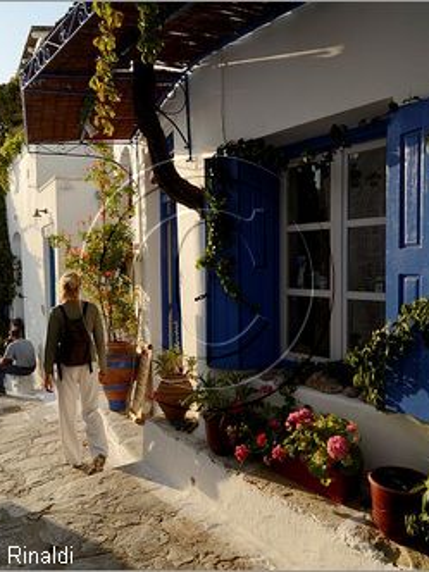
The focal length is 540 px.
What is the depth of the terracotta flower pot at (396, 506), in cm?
278.1
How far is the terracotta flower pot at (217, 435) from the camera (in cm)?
398.7
